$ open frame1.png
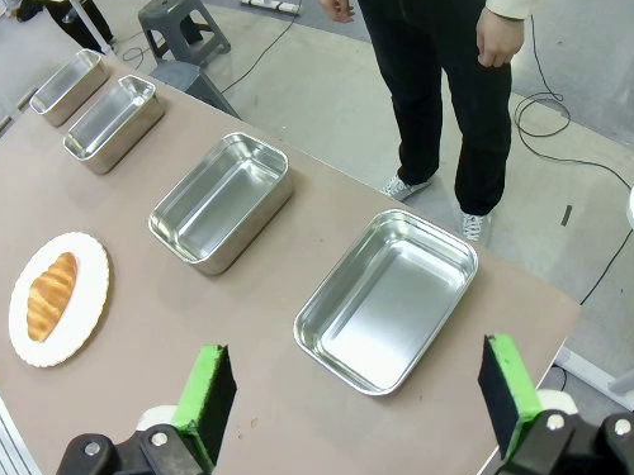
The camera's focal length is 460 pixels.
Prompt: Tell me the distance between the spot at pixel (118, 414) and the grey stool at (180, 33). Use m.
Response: My estimate is 2.04 m.

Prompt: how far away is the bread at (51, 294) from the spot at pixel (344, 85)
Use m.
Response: That's roughly 1.72 m.

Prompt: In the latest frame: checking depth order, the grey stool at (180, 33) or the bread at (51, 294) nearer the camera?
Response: That would be the bread.

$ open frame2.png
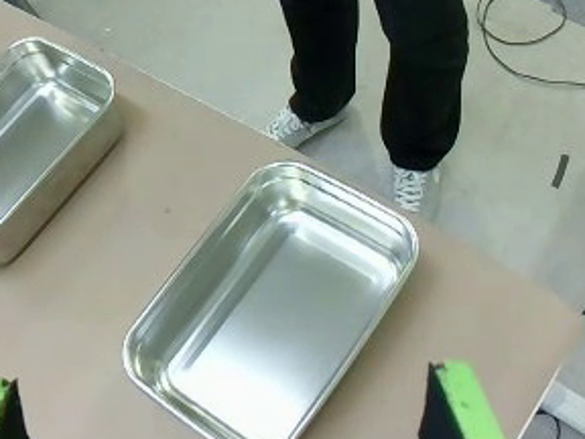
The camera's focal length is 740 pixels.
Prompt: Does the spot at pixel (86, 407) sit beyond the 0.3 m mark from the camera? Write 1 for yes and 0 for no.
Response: 1

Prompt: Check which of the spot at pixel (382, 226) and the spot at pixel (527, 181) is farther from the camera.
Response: The spot at pixel (527, 181), I'd say.

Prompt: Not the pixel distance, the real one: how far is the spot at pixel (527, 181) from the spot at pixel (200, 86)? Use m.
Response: It comes to 0.82 m.

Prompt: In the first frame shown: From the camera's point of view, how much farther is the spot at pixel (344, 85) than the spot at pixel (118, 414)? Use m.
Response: 1.51 m.

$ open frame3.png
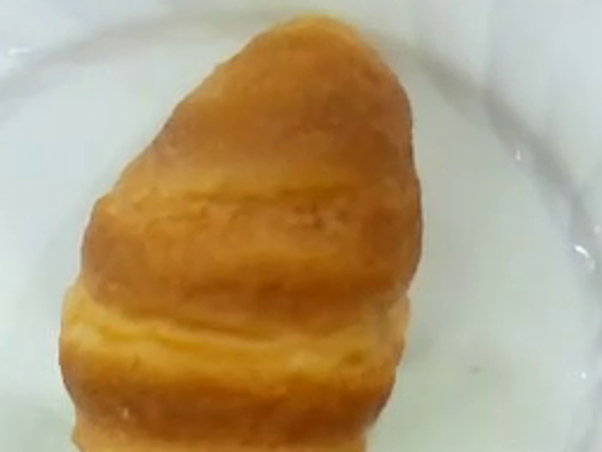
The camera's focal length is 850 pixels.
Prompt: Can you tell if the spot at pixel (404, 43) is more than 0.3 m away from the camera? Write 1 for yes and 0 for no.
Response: 0

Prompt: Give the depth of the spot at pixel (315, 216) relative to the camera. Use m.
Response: The spot at pixel (315, 216) sits about 0.11 m away.

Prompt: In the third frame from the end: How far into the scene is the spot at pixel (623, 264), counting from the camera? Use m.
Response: The camera is 1.29 m from the spot at pixel (623, 264).

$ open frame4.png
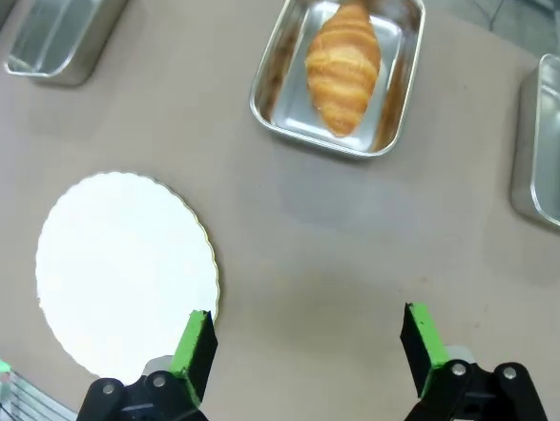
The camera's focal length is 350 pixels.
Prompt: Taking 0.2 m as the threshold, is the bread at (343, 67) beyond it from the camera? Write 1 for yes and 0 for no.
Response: 1

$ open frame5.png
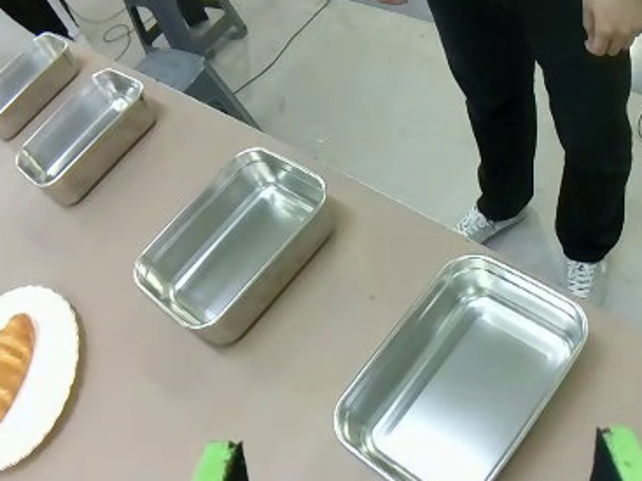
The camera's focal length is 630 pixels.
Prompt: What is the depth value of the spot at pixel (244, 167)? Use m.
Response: It's roughly 0.64 m from the lens.

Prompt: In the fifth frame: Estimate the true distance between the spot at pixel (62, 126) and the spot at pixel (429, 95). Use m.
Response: The distance is about 1.41 m.

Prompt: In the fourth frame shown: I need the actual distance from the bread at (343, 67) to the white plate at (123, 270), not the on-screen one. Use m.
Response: Estimated: 0.28 m.

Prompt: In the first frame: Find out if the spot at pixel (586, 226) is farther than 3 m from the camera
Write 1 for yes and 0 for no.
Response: 0

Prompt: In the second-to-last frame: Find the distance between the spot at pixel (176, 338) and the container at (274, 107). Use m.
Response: They're about 0.24 m apart.

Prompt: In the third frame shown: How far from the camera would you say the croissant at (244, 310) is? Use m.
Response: The depth is 0.11 m.

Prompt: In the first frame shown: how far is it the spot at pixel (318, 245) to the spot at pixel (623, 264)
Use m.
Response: approx 1.25 m

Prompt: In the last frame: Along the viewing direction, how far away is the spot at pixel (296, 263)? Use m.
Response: The spot at pixel (296, 263) sits about 0.58 m away.

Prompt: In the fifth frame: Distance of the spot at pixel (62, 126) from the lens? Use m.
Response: That's 0.82 m.

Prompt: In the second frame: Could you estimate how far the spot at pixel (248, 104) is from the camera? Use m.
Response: The camera is 1.75 m from the spot at pixel (248, 104).

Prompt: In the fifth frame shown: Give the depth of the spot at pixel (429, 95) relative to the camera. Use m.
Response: Depth: 2.00 m.

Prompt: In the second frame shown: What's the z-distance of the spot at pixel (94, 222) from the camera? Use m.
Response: Estimated at 0.56 m.

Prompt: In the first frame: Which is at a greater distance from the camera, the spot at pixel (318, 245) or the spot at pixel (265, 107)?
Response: It's the spot at pixel (265, 107).

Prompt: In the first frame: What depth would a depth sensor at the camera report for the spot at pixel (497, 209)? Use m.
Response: Its depth is about 1.51 m.

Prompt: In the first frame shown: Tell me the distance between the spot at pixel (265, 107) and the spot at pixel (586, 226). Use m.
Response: That's roughly 1.49 m.

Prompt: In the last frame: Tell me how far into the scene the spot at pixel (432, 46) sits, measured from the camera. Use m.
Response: Looks like 2.13 m.

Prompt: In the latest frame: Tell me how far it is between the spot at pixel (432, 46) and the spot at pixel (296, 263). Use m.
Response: Around 1.75 m, point to point.

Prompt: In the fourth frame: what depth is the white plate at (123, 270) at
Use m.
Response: Somewhere near 0.32 m.

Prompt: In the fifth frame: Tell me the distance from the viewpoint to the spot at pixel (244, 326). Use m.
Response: It's roughly 0.57 m from the lens.

